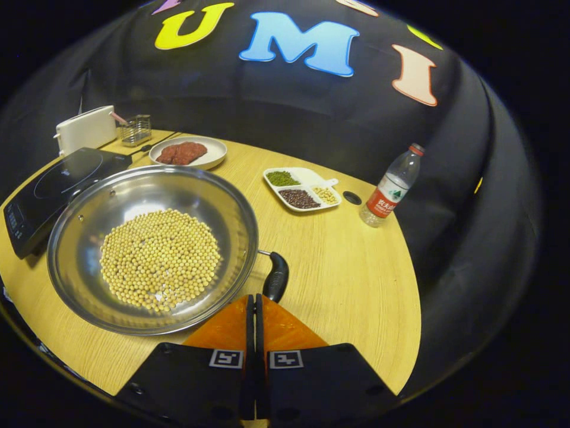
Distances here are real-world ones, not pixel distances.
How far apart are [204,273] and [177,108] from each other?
0.707 metres

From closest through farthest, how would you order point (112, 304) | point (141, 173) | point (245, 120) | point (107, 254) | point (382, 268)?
point (112, 304)
point (107, 254)
point (141, 173)
point (382, 268)
point (245, 120)

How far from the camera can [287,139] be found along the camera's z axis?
0.587 metres

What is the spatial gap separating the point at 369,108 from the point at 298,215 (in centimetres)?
44.7

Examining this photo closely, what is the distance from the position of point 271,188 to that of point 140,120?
1.737 feet

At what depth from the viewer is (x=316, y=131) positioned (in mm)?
552

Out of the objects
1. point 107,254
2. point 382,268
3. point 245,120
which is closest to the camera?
point 107,254

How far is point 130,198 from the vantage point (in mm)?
232

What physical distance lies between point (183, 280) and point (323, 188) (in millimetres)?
375

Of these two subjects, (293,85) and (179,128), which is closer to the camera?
(293,85)

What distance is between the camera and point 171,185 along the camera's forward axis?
0.262 meters

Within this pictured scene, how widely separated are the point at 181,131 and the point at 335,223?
0.677 meters

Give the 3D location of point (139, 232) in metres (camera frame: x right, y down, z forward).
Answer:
(-0.208, 0.029, 0.217)

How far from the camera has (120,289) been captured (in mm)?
145

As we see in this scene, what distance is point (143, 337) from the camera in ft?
0.413

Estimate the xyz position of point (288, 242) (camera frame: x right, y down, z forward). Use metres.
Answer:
(0.006, 0.053, 0.310)

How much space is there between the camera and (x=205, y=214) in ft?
0.860

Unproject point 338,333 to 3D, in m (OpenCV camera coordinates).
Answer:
(0.077, 0.175, 0.199)

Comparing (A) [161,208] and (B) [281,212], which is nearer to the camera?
(A) [161,208]

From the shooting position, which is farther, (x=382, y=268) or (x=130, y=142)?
(x=130, y=142)

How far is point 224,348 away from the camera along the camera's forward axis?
0.227 feet

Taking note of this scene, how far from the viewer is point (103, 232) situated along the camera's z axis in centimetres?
18.5

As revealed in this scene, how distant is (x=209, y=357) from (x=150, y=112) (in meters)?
0.917
